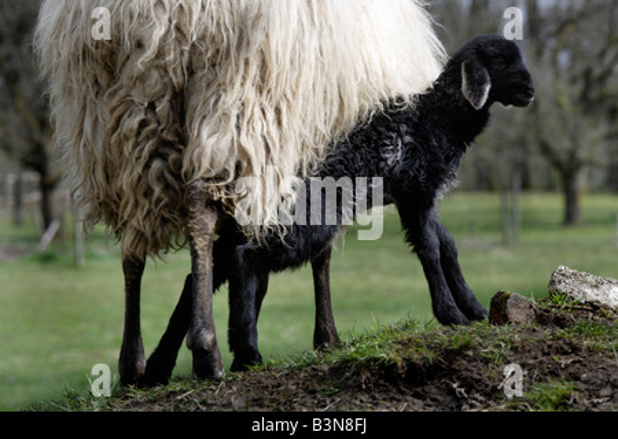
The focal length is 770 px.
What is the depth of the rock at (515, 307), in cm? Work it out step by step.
Edges: (489, 307), (537, 307)
Physical size ≈ 25.0 cm
Apparent size = 537 - 489 = 48 px
Distance = focal length * physical size / apparent size = 770 * 25.0 / 48 = 401.0 cm
